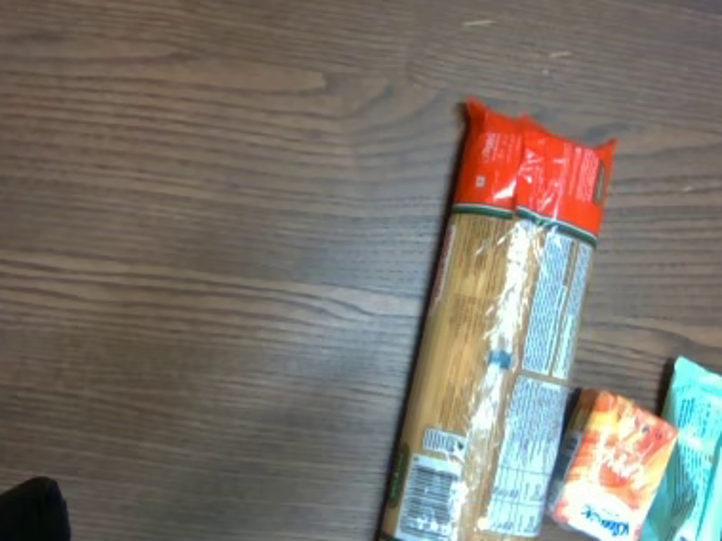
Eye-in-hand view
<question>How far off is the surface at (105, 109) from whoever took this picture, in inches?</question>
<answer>13.9</answer>
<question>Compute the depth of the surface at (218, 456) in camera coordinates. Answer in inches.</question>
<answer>13.2</answer>
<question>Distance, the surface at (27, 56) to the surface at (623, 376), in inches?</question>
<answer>15.2</answer>
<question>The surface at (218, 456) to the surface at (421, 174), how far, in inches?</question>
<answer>7.7</answer>
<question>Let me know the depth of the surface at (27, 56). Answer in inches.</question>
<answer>13.9</answer>
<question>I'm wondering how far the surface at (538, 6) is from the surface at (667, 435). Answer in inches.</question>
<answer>10.5</answer>
